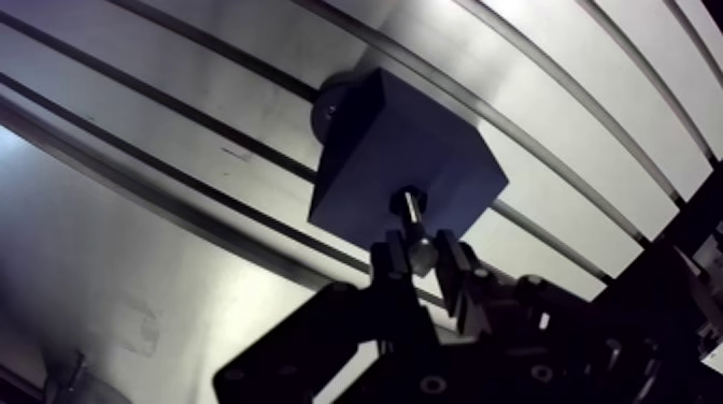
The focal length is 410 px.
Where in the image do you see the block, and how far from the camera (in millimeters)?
(387, 140), 185 millimeters

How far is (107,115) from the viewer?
25.5cm

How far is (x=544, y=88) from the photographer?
9.23 inches

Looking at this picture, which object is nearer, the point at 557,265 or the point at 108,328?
the point at 557,265

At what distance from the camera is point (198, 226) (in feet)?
0.987

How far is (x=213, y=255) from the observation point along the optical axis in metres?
0.301

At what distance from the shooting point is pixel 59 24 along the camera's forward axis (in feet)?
0.707

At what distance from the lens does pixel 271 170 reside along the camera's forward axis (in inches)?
10.84

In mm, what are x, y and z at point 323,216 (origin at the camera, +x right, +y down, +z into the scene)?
(-11, 5, 207)

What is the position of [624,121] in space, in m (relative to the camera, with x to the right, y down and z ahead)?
(0.198, -0.060, 0.241)

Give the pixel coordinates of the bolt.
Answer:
[412, 213]

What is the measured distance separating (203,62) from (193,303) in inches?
8.01

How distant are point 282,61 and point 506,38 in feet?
0.448

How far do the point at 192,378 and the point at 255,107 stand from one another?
1.021 feet

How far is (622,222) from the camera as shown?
0.296 m

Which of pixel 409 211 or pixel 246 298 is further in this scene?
pixel 246 298

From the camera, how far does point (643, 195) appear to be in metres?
0.272

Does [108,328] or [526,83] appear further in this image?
[108,328]

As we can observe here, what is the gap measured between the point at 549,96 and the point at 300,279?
0.225 metres
